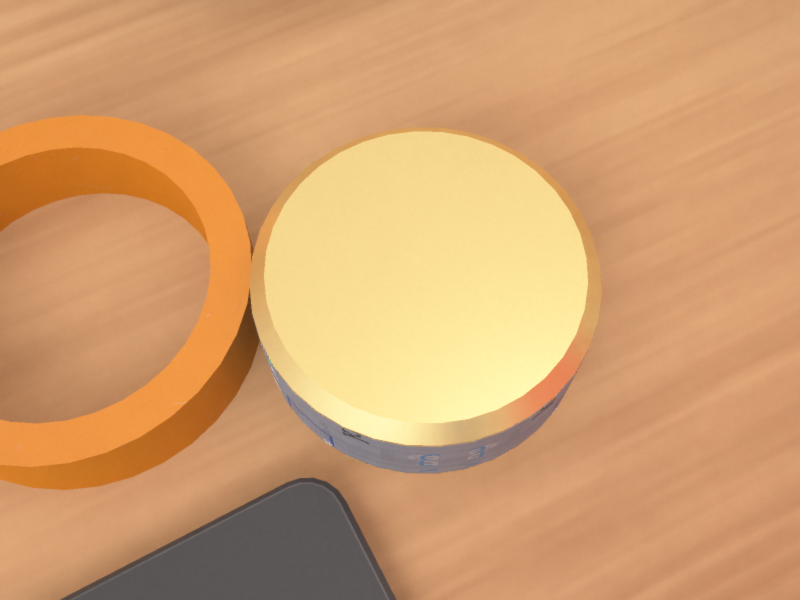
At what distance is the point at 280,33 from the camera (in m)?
0.29

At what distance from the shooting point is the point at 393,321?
218mm

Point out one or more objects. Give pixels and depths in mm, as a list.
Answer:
- can (424, 298): 220 mm

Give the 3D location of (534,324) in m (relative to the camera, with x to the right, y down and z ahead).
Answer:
(0.031, 0.006, 0.217)

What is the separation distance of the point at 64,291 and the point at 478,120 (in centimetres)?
12.9

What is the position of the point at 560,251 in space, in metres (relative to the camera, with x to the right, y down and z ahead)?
(0.038, -0.012, 0.225)

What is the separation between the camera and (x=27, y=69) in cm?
29.0

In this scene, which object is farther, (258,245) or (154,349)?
(154,349)

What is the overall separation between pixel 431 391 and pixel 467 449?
0.02 meters

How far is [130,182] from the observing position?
0.26 m

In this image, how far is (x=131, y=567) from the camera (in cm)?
22.1

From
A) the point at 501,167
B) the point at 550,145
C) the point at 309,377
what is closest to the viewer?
the point at 309,377

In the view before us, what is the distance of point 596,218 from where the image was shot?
0.881ft

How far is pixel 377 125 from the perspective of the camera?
28.1 cm

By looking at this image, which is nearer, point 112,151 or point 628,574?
point 628,574

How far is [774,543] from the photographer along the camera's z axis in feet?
0.76

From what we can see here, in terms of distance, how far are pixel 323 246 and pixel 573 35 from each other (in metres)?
0.12
